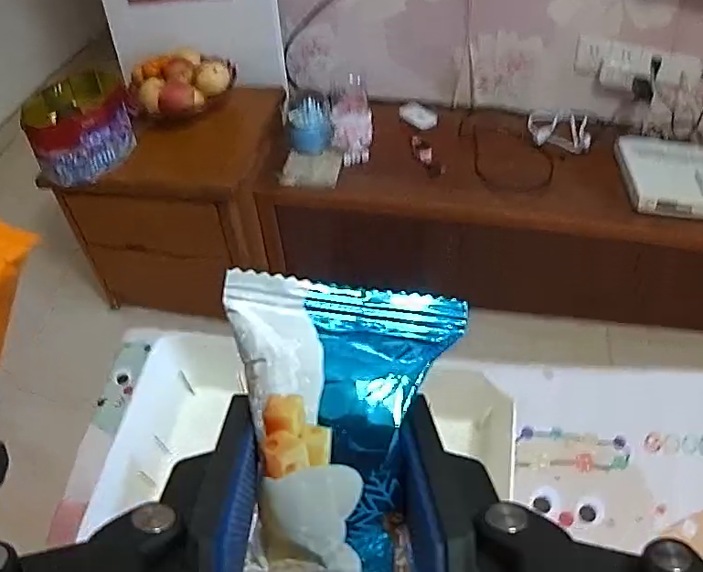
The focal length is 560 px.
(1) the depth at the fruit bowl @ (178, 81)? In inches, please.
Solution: 44 inches
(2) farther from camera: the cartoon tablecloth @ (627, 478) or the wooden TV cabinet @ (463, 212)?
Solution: the wooden TV cabinet
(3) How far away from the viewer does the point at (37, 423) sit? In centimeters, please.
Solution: 122 centimeters
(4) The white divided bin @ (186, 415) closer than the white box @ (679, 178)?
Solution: yes
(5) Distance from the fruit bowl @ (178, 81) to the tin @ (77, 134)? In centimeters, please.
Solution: 26 centimeters
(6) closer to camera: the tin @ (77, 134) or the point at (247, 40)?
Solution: the tin @ (77, 134)
